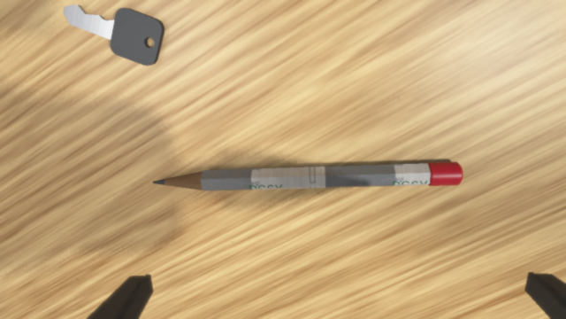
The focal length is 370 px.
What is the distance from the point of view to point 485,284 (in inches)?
6.98

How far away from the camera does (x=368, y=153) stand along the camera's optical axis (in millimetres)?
159

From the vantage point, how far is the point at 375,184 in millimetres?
154

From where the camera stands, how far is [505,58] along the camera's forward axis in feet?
0.47

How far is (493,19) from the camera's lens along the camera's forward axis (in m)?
0.14

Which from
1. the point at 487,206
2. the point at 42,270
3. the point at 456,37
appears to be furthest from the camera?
the point at 42,270

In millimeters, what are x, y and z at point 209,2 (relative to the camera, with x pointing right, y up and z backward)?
(-28, 60, -143)

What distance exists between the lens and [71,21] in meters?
0.15

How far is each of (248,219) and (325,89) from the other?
69 millimetres

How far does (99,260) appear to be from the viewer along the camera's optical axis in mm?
186

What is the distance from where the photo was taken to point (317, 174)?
0.15m

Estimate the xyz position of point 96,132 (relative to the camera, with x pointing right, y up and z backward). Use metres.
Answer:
(-0.082, 0.012, -0.163)

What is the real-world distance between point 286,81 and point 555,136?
0.11 meters

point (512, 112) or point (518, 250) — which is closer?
point (512, 112)

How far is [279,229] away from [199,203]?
0.04m

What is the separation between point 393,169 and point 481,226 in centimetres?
5.3

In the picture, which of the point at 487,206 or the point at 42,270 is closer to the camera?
the point at 487,206
